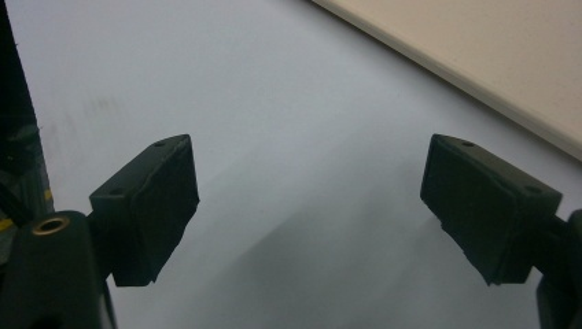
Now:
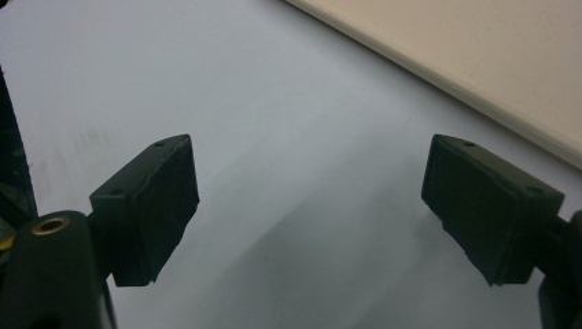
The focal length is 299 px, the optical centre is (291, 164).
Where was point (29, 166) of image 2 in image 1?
[39, 129]
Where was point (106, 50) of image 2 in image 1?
[118, 26]
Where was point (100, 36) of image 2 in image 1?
[113, 14]
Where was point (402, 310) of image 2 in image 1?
[384, 254]
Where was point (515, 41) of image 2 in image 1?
[498, 29]
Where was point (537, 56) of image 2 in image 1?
[517, 43]
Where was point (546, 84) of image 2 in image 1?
[523, 66]
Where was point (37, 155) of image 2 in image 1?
[48, 119]
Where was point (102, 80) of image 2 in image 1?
[113, 53]
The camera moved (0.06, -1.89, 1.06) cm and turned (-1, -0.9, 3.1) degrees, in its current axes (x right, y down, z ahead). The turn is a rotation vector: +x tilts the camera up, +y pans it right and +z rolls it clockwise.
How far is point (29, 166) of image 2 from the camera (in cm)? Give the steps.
Match in image 1: (39, 129)
Lens distortion: small
Without the rotation = (39, 129) rotated by (1, 0.9, -3.1) degrees = (45, 138)
Disparity in y = 138 - 166 = -28 px
Pixels from centre = 138 - 164 = -26 px
Depth = (focal length × move down - pixels from centre × move ahead) / disparity = (299 × (-1.89) - (-26) × 1.06) / (-28) = (-565.11 - (-27.56)) / (-28) = -537.55 / (-28) = 19.2 cm
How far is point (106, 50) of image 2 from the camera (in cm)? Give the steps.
Match in image 1: (118, 26)
Lens distortion: small
Without the rotation = (118, 26) rotated by (1, 0.9, -3.1) degrees = (116, 30)
Disparity in y = 30 - 50 = -20 px
Pixels from centre = 30 - 164 = -134 px
Depth = (focal length × move down - pixels from centre × move ahead) / disparity = (299 × (-1.89) - (-134) × 1.06) / (-20) = (-565.11 - (-142.04)) / (-20) = -423.07 / (-20) = 21.2 cm
